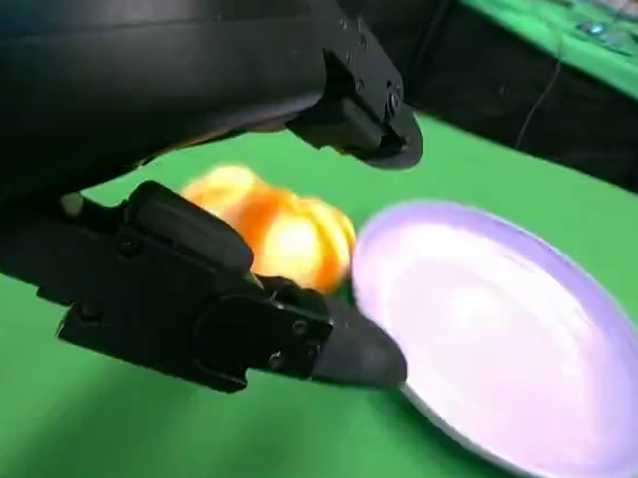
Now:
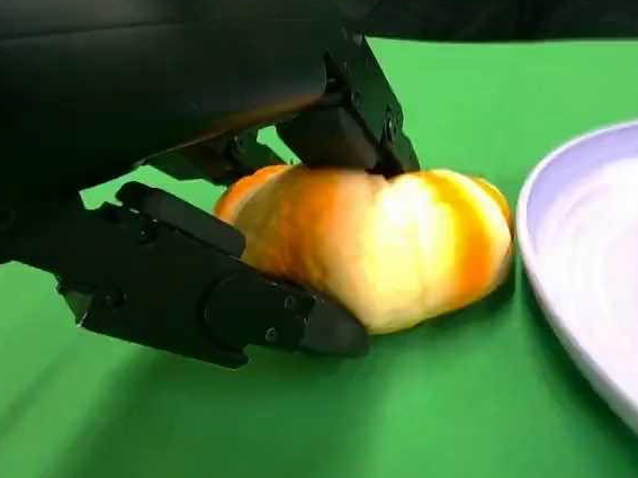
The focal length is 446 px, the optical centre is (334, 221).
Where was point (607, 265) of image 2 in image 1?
[390, 282]
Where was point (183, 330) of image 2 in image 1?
on the gripper
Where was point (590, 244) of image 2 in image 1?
[386, 268]
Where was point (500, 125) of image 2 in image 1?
[361, 174]
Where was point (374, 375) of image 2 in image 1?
hidden
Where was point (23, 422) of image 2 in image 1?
[28, 306]
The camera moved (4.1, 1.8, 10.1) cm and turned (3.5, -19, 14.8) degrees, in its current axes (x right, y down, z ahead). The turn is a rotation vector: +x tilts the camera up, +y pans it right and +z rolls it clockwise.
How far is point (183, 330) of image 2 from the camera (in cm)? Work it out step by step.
Match in image 1: it moves with the camera, so can't triangulate
Depth by eye ≈ 8.8 cm
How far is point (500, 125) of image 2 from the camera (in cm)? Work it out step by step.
Match in image 1: (361, 174)
Lens distortion: small
Without the rotation = (361, 174) rotated by (-3.5, 19, -14.8) degrees = (505, 173)
Disparity in y = 173 - 125 = 48 px
Pixels from centre = 173 - 221 = -48 px
Depth = (focal length · move down - pixels from centre · move ahead) / disparity = (446 · 1.8 - (-48) · 10.1) / 48 = (802.8 - (-484.8)) / 48 = 1287.6 / 48 = 26.8 cm
